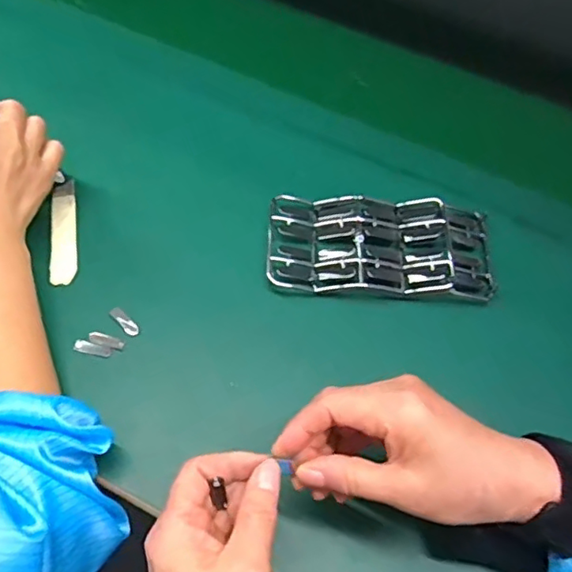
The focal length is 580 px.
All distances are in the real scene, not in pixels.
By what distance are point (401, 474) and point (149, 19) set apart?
24.13 inches

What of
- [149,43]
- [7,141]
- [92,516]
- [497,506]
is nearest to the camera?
[497,506]

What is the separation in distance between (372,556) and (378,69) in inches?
21.36

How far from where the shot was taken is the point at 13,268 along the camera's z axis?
40.2 centimetres

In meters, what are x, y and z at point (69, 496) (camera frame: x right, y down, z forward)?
(-0.129, 0.125, 0.344)

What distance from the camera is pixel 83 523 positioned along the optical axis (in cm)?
35.2

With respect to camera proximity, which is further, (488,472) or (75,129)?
(75,129)

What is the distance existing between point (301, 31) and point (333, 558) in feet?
1.938

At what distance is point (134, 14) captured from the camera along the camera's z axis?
0.687 metres

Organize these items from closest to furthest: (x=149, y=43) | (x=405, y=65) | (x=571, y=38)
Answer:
(x=149, y=43), (x=405, y=65), (x=571, y=38)

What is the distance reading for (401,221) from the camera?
0.496 m

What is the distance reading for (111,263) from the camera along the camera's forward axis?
0.469m

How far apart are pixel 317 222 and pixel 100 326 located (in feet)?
0.642

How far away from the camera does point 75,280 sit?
0.459 metres

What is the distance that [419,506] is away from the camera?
0.988 ft

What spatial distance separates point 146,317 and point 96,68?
301mm

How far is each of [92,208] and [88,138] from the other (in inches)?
3.29

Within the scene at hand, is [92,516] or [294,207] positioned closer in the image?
[92,516]

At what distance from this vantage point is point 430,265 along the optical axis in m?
0.466

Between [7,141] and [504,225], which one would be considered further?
[504,225]

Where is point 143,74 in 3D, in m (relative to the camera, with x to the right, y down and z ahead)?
(-0.143, -0.213, 0.582)

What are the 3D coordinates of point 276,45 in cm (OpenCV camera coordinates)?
(-1.2, -30.2, 72.6)

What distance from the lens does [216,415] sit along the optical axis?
0.442m
